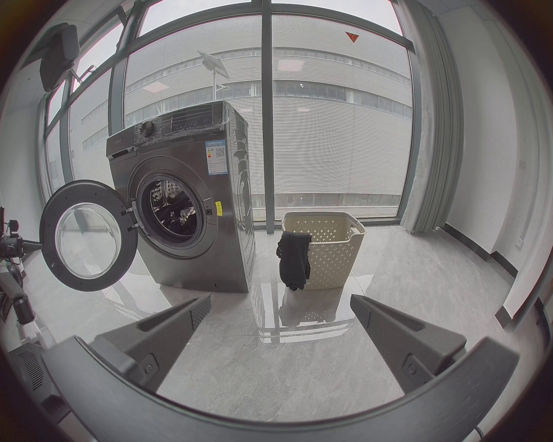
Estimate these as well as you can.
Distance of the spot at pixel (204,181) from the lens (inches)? approximately 18.5 in
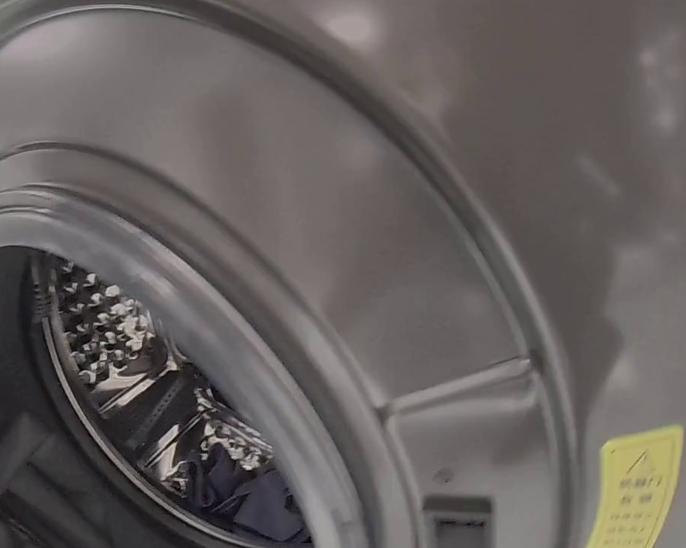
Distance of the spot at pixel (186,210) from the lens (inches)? approximately 4.2 in
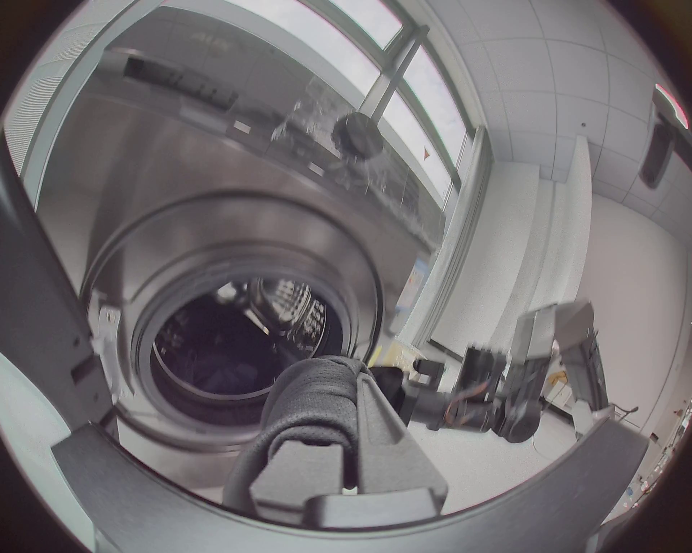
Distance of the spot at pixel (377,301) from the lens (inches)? approximately 12.9 in
